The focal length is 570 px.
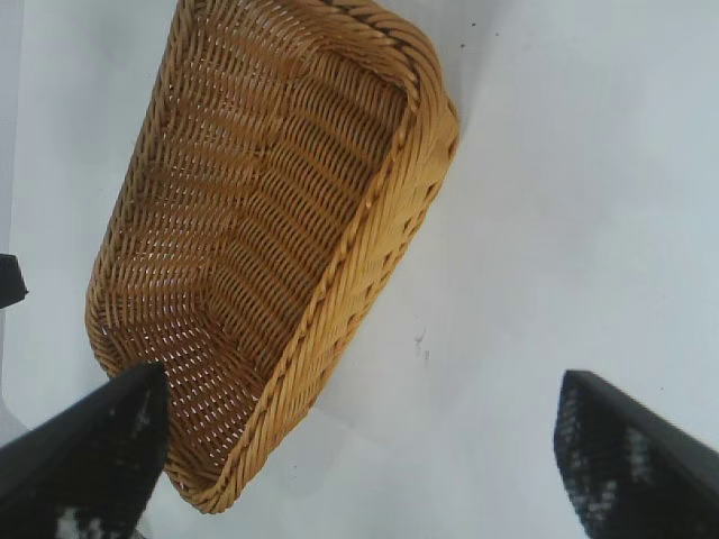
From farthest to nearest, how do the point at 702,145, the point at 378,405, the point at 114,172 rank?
the point at 114,172 > the point at 378,405 > the point at 702,145

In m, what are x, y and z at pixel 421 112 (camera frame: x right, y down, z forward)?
(0.023, -0.059, 0.234)

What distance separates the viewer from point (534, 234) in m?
0.291

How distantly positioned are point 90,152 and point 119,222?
0.660 feet

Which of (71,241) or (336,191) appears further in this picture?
(71,241)

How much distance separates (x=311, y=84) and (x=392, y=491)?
0.817ft

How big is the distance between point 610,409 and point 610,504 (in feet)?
0.054

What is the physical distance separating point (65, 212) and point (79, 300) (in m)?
0.085

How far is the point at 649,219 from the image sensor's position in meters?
0.263

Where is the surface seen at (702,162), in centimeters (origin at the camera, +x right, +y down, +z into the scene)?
(14.5, -4.2, 25.2)

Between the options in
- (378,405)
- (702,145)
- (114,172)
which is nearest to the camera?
(702,145)

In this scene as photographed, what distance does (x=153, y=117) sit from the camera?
34.0 cm

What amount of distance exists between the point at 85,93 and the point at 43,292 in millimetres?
203

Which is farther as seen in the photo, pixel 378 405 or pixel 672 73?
pixel 378 405

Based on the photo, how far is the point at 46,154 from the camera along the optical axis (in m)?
0.574

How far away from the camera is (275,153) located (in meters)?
0.381

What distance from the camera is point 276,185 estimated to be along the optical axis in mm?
383

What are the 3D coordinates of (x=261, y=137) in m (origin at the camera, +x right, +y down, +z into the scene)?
(-0.067, -0.079, 0.380)

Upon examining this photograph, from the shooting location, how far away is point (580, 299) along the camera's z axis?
0.279 metres

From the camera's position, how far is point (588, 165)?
0.908ft

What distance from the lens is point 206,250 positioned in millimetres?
413

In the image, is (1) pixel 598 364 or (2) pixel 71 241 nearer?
(1) pixel 598 364

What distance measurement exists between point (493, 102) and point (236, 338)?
237mm
